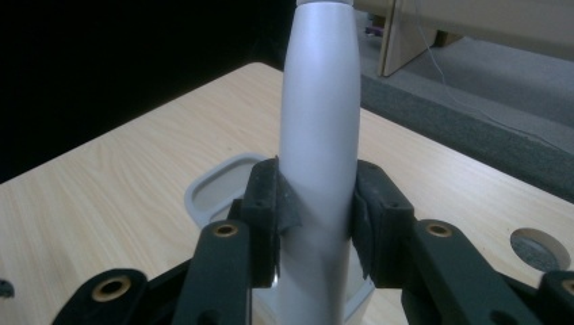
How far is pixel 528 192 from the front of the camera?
356 millimetres

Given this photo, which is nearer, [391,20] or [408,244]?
[408,244]

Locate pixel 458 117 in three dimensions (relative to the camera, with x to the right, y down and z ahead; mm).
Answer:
(964, -259, 1632)

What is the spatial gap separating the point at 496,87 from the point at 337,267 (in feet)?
7.177

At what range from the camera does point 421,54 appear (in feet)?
6.932

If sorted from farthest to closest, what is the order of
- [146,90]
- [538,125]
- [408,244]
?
[538,125], [146,90], [408,244]

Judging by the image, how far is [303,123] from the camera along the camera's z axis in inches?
3.42

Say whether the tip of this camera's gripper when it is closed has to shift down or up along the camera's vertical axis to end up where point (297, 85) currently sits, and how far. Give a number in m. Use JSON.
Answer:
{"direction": "up", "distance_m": 0.031}

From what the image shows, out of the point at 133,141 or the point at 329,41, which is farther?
the point at 133,141

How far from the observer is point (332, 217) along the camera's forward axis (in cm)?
8.9

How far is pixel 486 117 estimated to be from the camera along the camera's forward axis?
1606 millimetres

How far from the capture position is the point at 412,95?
1773mm

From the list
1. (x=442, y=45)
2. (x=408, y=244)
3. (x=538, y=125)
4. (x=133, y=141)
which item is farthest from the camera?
(x=442, y=45)

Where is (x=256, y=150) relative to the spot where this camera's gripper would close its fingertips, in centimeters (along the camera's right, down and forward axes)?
(-5.2, -2.6, 31.8)

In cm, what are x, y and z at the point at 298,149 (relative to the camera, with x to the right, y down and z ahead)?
(0.4, -0.4, 8.8)

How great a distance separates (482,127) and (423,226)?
5.971ft

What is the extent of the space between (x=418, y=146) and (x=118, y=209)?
1.353 feet

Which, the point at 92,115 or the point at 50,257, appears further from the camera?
the point at 92,115

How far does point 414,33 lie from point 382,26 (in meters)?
0.402

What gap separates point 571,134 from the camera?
4.831 ft

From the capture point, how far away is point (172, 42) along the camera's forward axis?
72.2cm

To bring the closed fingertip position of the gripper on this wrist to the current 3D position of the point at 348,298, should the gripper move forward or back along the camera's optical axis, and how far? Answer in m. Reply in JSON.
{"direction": "forward", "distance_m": 0.060}

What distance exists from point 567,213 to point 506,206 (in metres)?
0.063

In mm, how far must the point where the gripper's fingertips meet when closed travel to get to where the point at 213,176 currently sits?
152

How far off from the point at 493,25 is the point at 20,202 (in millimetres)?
1780

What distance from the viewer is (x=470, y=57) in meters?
2.062

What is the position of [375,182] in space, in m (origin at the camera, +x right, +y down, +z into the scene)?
(0.026, 0.005, 0.086)
